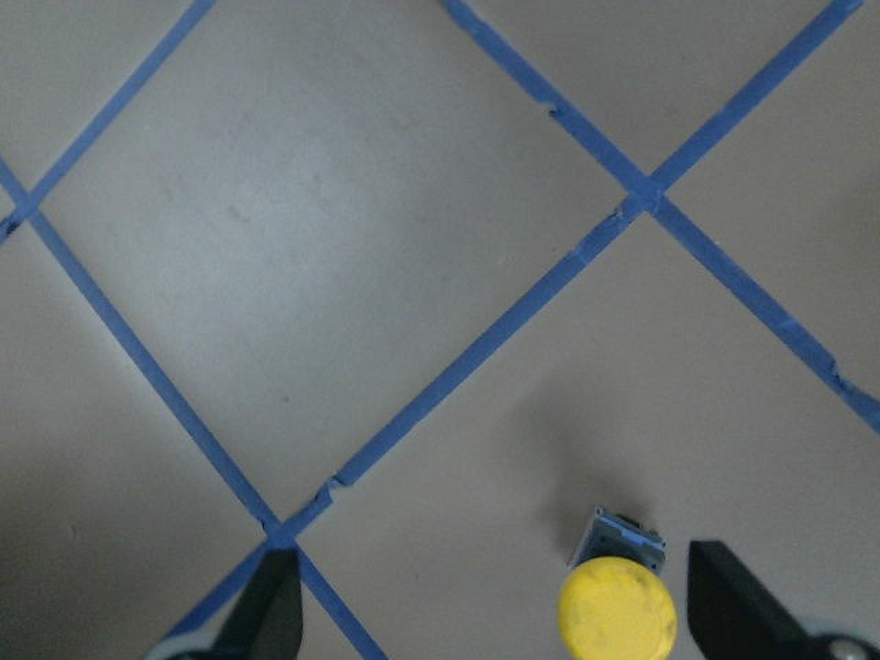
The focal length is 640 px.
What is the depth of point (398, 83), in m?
0.315
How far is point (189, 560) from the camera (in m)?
0.335
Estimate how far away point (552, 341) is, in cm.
29.2
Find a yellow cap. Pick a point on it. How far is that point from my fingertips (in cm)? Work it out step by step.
Where the fingertips would meet: pixel (489, 560), depth ≈ 16.0 cm
Yellow cap: pixel (615, 605), depth ≈ 21.9 cm
Ahead = object depth - fingertip depth = 21.9 - 16.0 = 5.9 cm
Right of the fingertips ≈ 4.7 cm
Down from the fingertips ≈ 3.7 cm
Total distance = √(ahead² + right² + down²) = √(5.9² + 4.7² + 3.7²) = 8.4 cm
